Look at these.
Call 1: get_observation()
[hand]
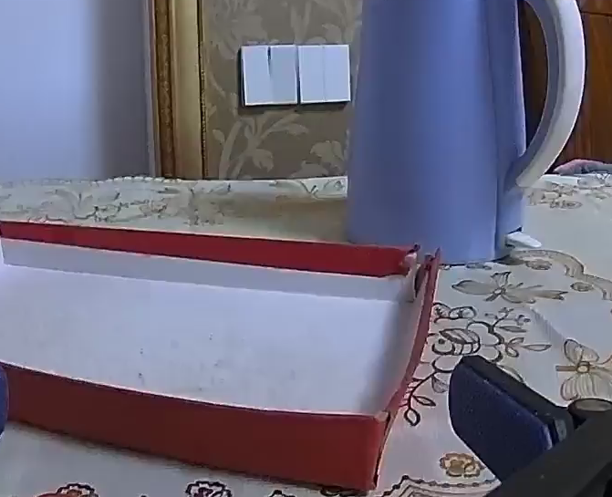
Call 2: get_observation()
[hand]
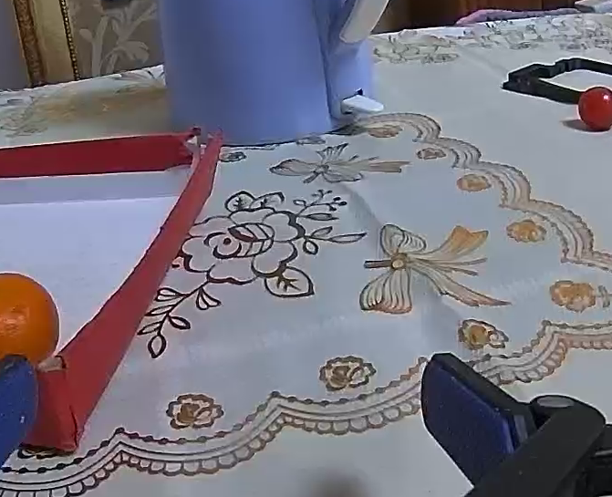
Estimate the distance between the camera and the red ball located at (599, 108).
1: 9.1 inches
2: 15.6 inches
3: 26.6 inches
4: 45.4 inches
2
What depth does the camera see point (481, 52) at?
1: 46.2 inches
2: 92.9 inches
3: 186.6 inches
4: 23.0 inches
4
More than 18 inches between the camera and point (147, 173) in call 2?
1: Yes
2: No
2
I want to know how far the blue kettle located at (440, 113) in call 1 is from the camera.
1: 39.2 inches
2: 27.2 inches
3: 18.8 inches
3
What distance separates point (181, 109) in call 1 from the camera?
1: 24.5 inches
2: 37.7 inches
2
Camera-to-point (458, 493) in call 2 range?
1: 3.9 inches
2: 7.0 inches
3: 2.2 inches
2
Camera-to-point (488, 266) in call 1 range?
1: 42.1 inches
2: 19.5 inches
2
